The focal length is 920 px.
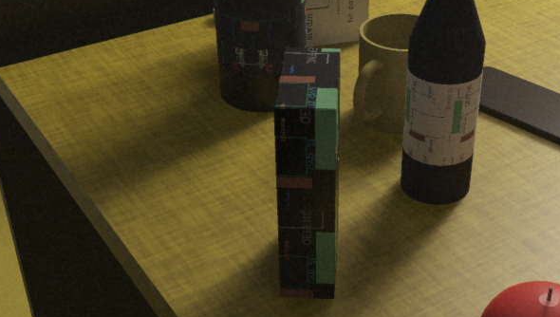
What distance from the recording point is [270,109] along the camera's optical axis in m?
0.90

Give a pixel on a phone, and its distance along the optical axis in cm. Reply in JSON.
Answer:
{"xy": [541, 110], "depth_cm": 87.5}

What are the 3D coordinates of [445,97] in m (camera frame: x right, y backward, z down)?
(0.129, -0.709, -0.048)

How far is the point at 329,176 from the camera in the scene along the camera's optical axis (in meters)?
0.61

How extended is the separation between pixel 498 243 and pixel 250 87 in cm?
29.5

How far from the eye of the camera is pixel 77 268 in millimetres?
1236

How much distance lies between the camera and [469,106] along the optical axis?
2.362 ft

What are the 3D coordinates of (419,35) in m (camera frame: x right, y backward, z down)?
(0.107, -0.701, -0.094)

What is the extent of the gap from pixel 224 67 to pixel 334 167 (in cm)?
31.6

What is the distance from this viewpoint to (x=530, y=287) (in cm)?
56.8

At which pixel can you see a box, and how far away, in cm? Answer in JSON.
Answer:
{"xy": [308, 171], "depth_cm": 61.1}

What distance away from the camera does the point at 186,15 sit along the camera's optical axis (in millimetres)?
1139

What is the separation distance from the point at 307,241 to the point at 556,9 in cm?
59.0

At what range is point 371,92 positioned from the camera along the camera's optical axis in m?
0.85

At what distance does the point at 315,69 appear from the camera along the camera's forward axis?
2.059 feet

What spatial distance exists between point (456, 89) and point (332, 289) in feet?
0.60
